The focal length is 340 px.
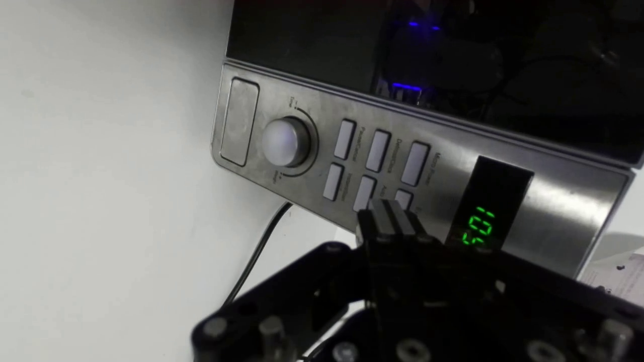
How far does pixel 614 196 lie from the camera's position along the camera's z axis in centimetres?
13.8

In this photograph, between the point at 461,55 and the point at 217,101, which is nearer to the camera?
the point at 461,55

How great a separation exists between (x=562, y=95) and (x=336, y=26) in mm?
117

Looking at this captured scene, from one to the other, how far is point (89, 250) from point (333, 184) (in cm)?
16.8

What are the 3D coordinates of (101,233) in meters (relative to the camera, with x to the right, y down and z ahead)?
(-0.145, 0.035, 0.232)

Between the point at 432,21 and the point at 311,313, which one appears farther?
the point at 432,21

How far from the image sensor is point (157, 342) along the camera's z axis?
315 mm

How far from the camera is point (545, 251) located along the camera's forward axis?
0.15m

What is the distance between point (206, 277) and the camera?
337 millimetres

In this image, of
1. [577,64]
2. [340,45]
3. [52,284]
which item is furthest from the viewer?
[52,284]

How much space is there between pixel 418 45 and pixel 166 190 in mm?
202

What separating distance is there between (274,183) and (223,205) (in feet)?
0.34

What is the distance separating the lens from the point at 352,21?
0.621ft

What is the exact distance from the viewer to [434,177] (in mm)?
175

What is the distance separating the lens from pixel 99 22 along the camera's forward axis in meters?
0.19

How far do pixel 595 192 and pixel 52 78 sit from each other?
0.855ft

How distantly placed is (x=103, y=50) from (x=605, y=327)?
0.24 metres

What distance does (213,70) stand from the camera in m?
0.26

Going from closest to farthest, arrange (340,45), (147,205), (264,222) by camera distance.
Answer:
(340,45) → (147,205) → (264,222)

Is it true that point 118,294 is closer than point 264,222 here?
Yes

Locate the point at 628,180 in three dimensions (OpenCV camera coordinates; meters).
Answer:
(0.122, 0.000, 0.135)

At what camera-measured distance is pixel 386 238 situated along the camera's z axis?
0.411ft

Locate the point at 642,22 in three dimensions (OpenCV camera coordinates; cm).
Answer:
(12.1, -5.9, 12.8)
